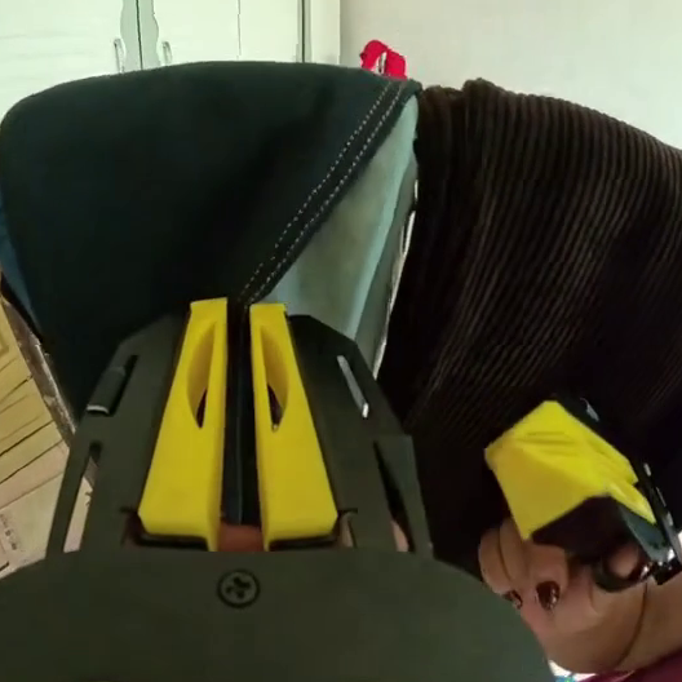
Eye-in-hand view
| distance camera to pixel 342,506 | 3 in |
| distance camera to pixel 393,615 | 2 in |
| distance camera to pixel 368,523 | 3 in |
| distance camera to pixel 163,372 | 3 in |
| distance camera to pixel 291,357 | 4 in |
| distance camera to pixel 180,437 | 3 in |
